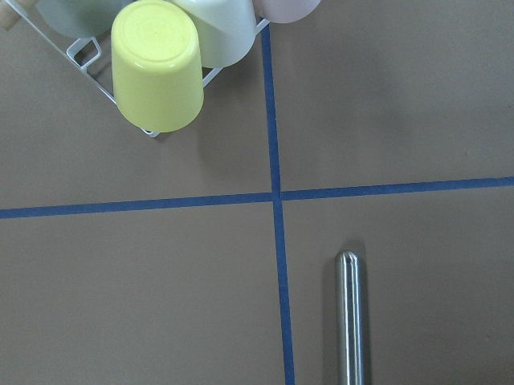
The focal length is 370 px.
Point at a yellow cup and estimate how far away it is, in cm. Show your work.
Pixel: (154, 36)
Opposite edges: (113, 69), (200, 62)
Span in the image = sqrt((200 - 113)**2 + (69 - 62)**2) = 87 px
True span ~ 6.1 cm
Depth = focal length * true span / span in the image = 370 * 6.1 / 87 = 25.9 cm
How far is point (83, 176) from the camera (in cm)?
39.9
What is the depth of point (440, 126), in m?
0.400
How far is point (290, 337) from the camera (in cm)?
38.3
